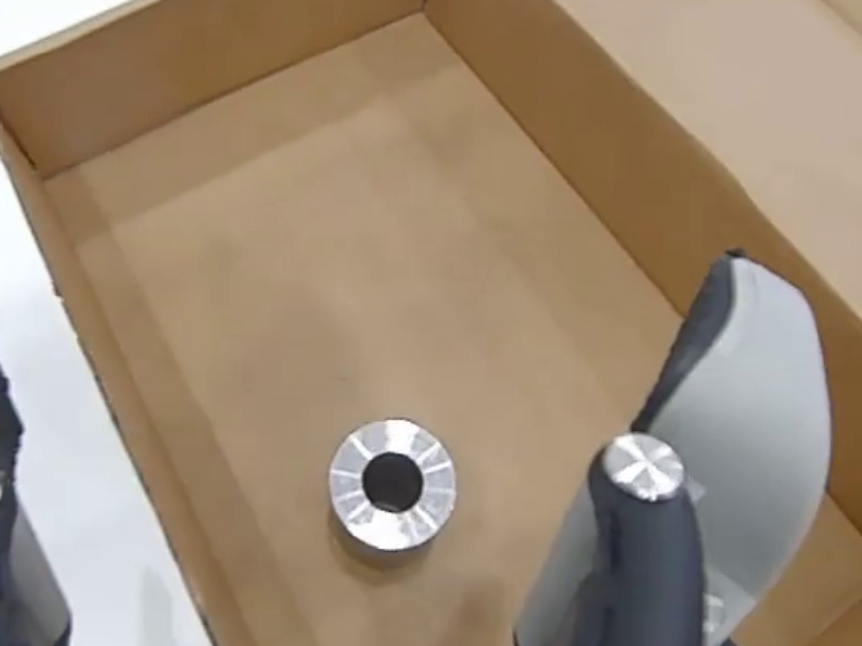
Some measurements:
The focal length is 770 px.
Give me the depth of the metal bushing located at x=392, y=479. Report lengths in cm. 23.1 centimeters.
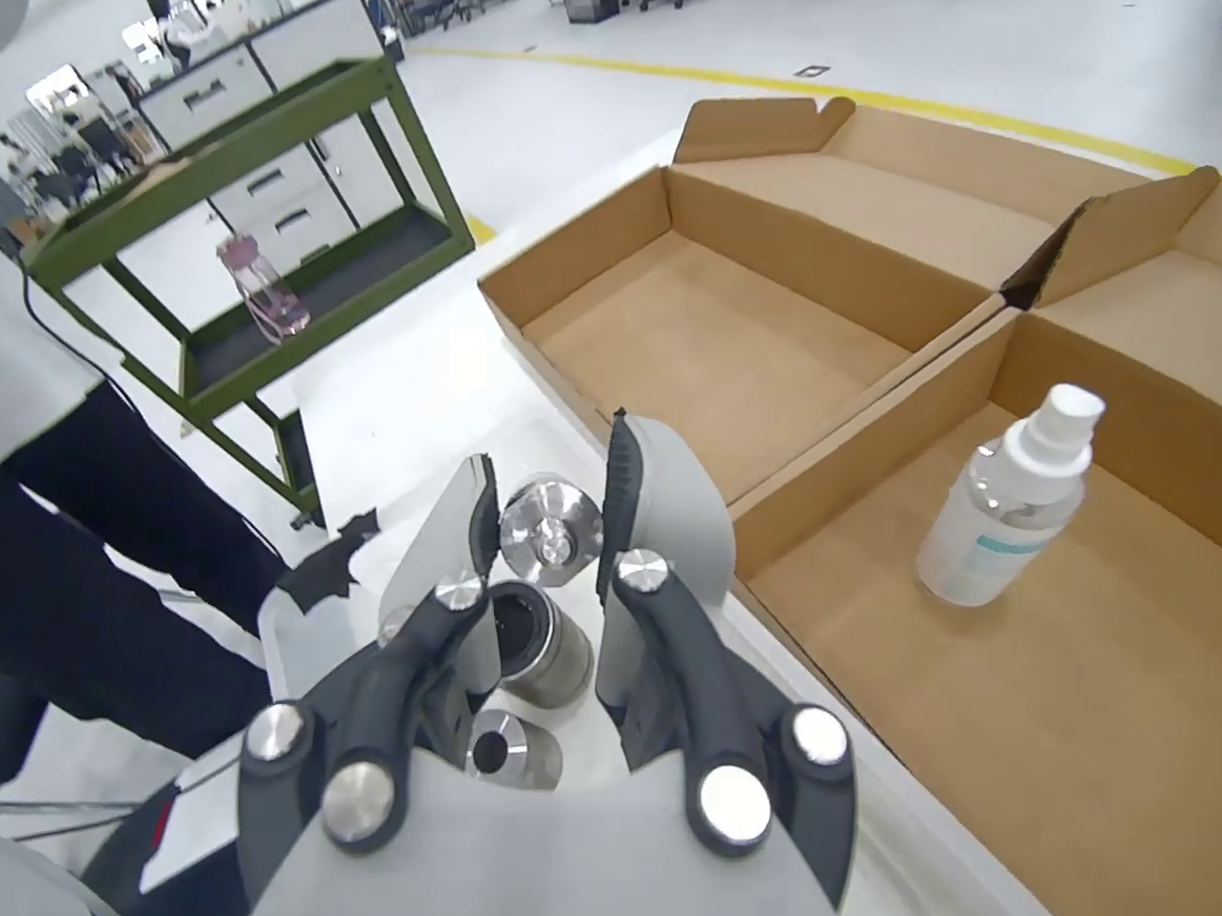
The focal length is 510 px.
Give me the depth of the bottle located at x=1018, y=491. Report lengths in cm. 16.4 centimeters.
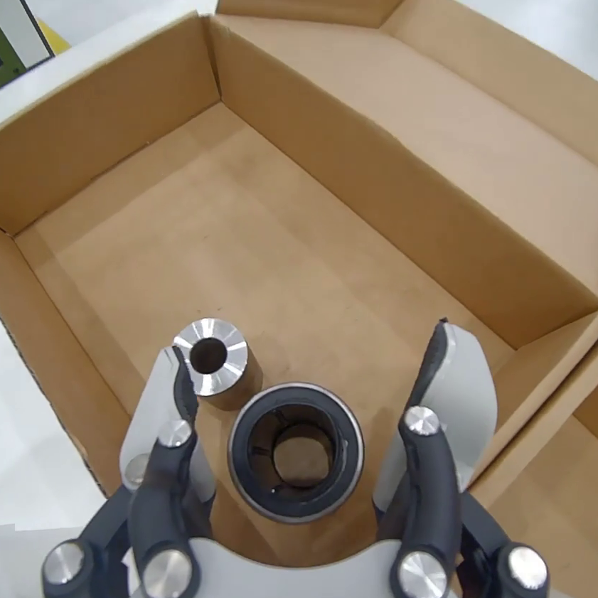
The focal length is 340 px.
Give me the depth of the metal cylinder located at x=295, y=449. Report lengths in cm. 19.0 centimeters.
